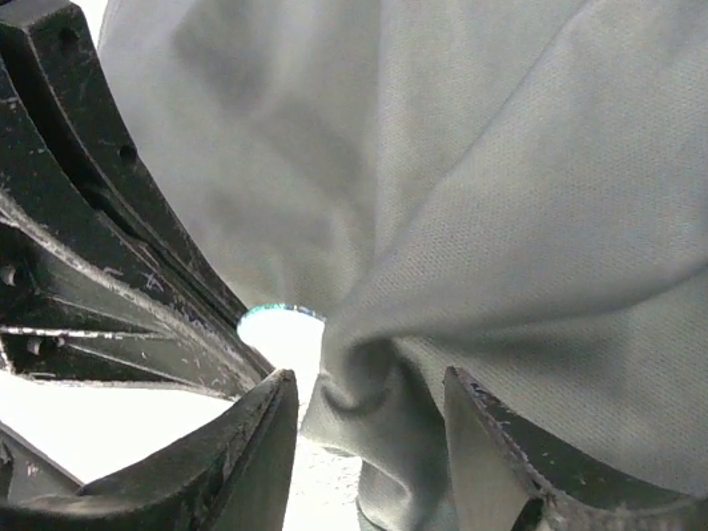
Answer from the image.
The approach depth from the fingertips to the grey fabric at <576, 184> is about 6.0 centimeters.
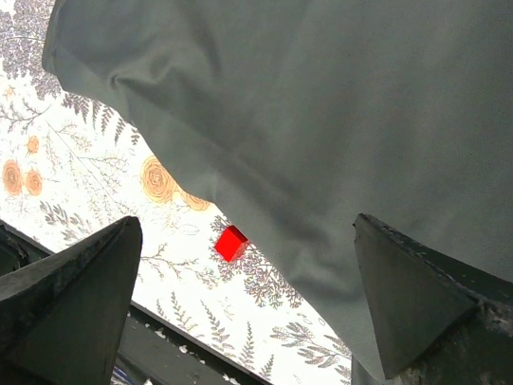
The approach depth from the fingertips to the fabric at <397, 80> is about 10.3 centimeters.
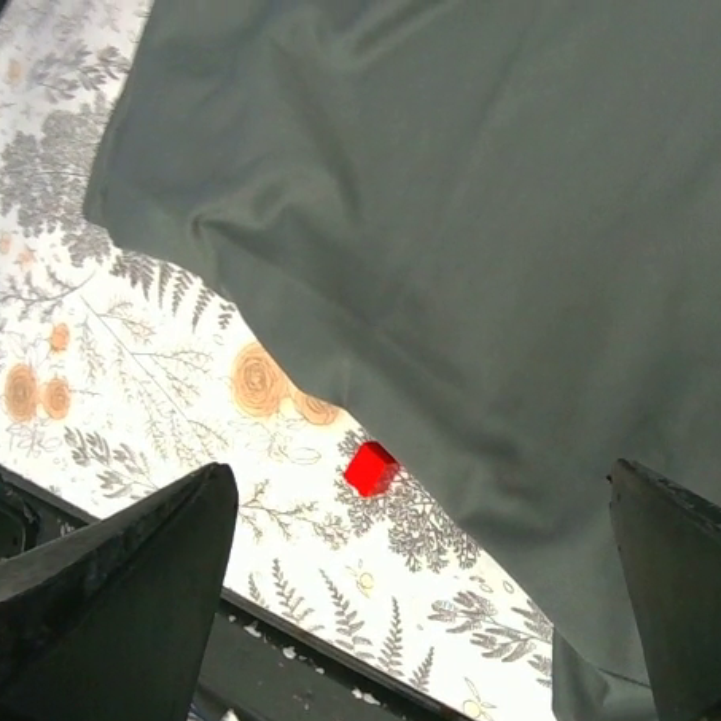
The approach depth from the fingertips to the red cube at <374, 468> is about 8.7 centimeters.
